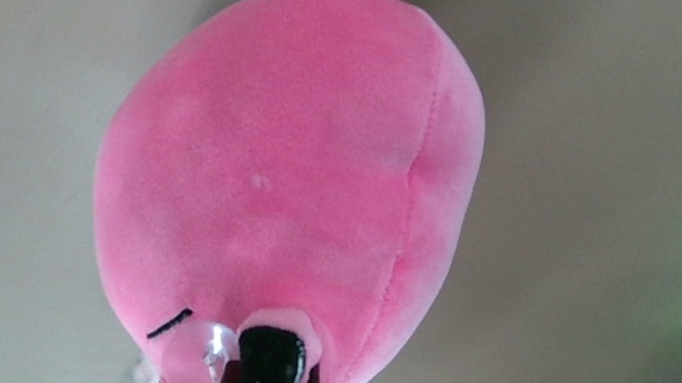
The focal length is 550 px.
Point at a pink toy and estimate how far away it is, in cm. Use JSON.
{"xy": [286, 169], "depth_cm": 15.6}
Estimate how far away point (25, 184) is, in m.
0.459
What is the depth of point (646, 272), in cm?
52.9
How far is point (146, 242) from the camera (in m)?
0.202
